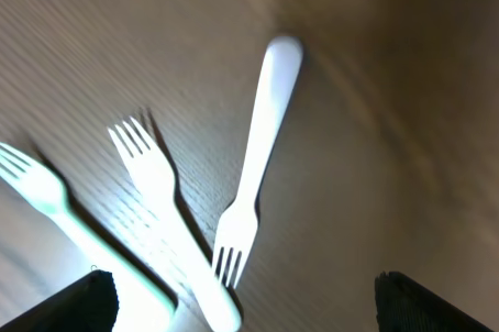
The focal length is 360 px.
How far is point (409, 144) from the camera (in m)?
0.227
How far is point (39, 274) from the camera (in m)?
0.249
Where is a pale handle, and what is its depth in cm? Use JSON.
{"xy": [281, 57], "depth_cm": 21.2}
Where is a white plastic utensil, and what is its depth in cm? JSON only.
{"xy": [237, 224], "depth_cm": 23.3}
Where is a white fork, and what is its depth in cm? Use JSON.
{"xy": [147, 165], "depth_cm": 22.8}
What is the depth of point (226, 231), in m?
0.234
